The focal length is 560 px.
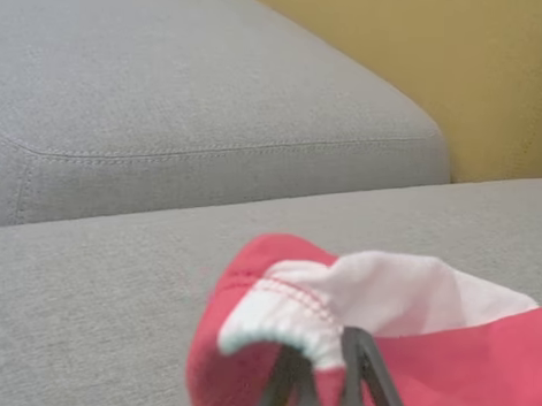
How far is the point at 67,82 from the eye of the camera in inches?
21.84

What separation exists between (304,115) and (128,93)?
18.1 centimetres

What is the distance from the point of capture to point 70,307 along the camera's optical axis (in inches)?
10.20

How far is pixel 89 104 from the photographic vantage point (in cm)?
53.3

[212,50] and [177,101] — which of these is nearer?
[177,101]

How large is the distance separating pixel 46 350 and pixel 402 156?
53.4 centimetres

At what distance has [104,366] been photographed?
22.6 cm

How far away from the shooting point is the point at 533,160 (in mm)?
730

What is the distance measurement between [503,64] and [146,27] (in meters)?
0.436

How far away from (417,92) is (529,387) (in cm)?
74.5

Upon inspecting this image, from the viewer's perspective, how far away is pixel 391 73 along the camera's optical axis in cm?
89.7

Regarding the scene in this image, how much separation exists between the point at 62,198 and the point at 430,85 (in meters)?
0.552

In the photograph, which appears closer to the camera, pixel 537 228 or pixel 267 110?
pixel 537 228

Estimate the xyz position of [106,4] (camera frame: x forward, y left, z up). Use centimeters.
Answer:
(75.2, 19.7, 23.8)

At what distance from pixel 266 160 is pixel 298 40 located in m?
0.328

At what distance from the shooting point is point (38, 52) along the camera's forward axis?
599mm

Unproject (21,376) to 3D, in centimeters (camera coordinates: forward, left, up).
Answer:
(21.7, 9.6, -6.7)

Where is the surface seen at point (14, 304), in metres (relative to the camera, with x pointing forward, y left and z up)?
(0.256, 0.113, -0.045)

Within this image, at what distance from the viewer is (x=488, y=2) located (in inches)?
29.27

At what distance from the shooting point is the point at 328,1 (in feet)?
3.411

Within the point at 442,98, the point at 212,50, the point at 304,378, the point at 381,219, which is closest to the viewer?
the point at 304,378

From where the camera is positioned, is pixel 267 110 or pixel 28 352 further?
pixel 267 110

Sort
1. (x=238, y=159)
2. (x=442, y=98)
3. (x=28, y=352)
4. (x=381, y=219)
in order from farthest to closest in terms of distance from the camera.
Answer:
(x=442, y=98) > (x=238, y=159) > (x=381, y=219) > (x=28, y=352)
